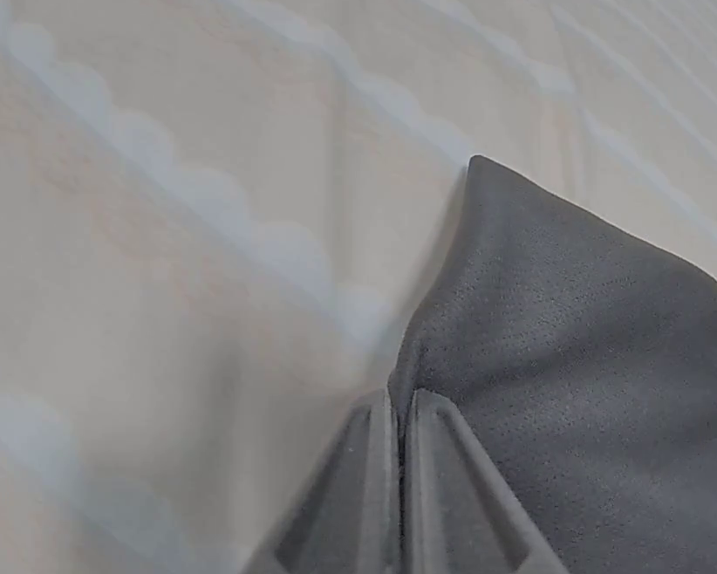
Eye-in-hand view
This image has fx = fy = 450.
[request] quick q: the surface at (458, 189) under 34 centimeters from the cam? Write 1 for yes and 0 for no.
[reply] 1
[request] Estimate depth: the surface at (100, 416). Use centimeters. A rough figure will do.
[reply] Approximately 10 centimeters.
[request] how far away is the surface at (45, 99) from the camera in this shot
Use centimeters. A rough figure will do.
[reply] Approximately 12 centimeters.
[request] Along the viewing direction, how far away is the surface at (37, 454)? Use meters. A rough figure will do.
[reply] Approximately 0.09 meters.
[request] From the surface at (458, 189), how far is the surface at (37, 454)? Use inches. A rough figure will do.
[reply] Approximately 6 inches.
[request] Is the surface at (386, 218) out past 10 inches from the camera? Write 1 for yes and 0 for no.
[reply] 0
